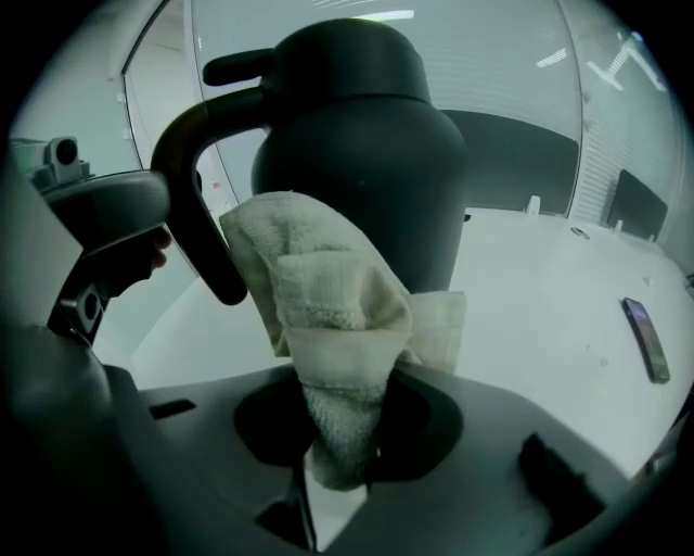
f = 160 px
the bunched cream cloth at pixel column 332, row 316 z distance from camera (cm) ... 7.1
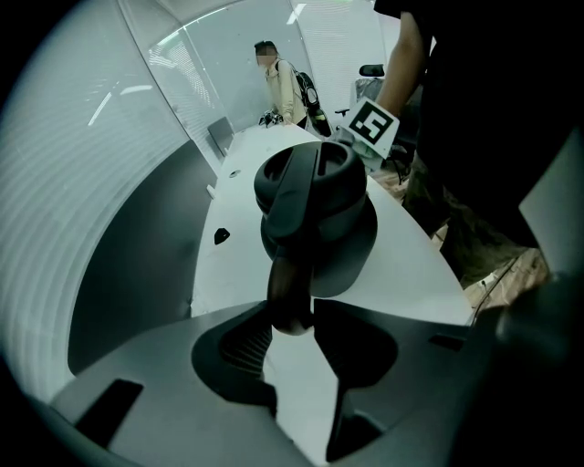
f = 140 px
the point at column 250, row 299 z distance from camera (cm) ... 26.9
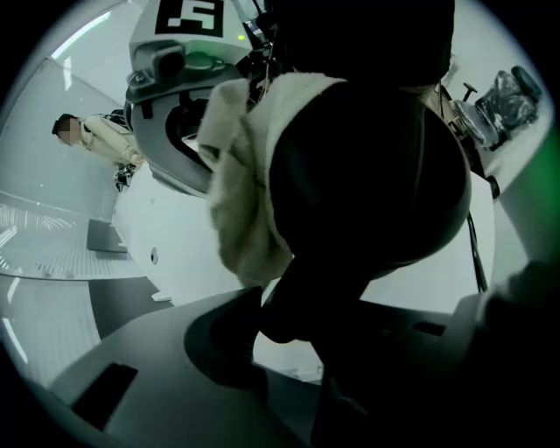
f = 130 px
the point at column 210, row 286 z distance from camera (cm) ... 30.2
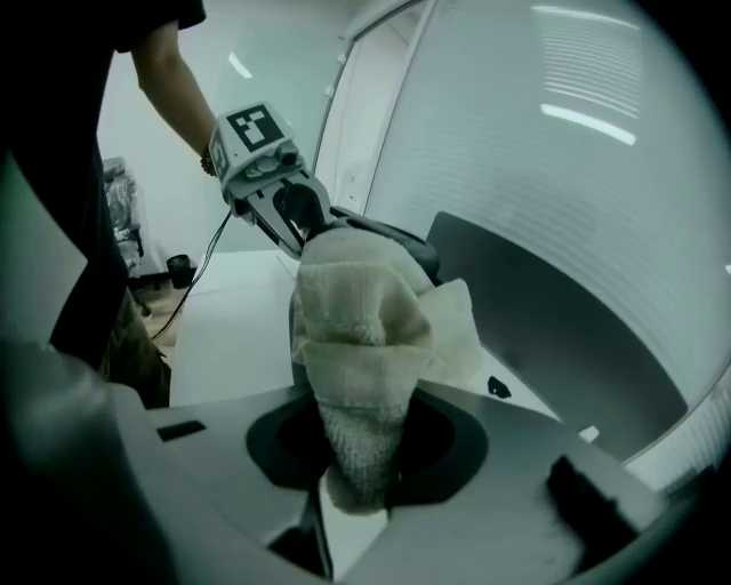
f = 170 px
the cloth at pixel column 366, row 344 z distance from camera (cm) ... 6.8
